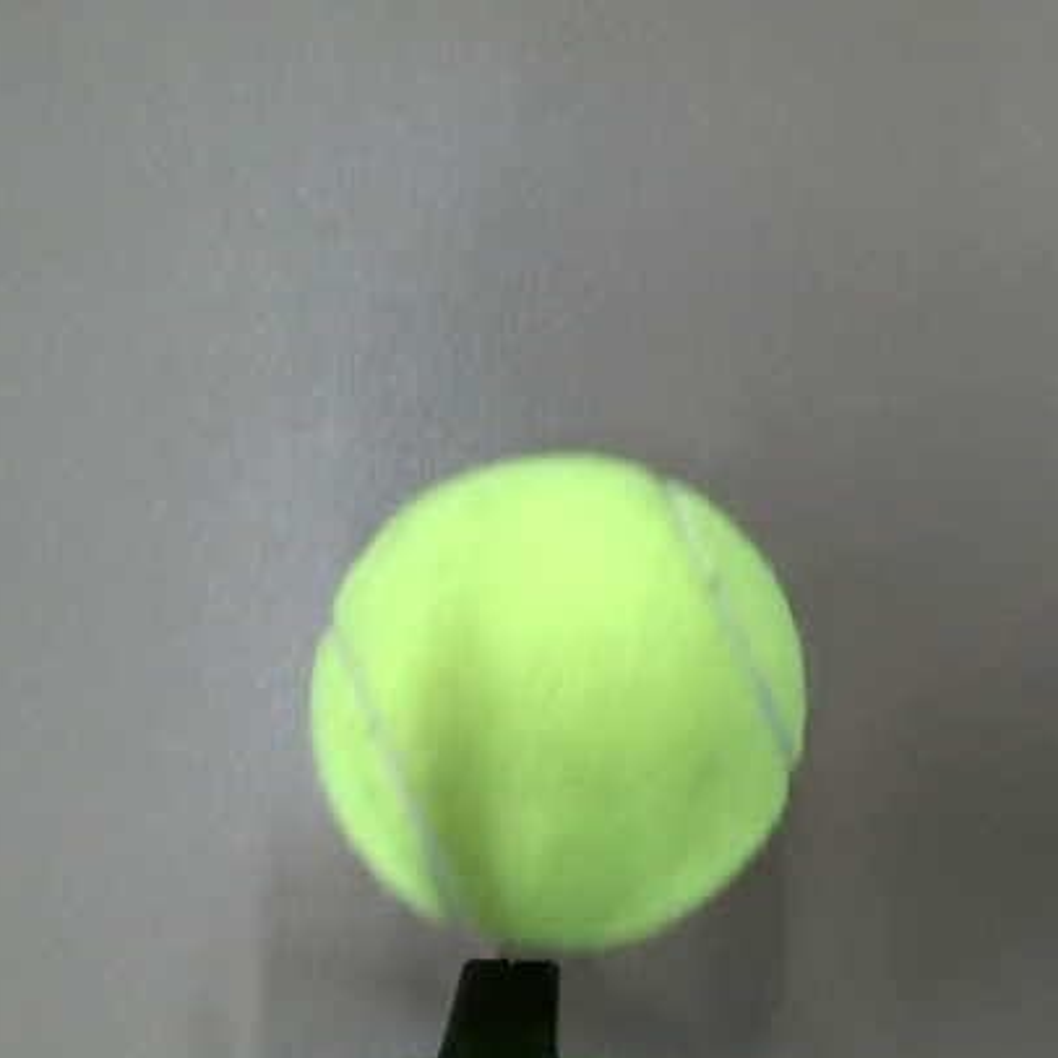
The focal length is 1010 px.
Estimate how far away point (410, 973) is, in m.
0.16
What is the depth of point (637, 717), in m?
0.14
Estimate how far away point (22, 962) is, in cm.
16.2
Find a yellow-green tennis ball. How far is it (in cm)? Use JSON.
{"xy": [558, 678], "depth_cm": 13.5}
